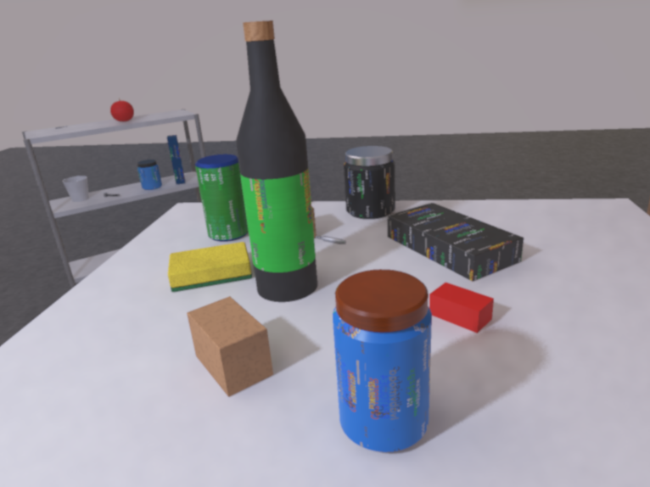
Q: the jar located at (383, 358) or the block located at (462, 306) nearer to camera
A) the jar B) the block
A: A
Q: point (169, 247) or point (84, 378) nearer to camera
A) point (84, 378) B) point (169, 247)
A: A
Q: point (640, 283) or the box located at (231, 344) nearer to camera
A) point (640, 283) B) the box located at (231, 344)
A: B
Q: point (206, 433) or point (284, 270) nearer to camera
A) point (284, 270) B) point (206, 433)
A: B
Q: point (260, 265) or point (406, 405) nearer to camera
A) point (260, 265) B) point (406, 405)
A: B
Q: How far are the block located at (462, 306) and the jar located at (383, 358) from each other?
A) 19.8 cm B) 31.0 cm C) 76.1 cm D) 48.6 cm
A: A
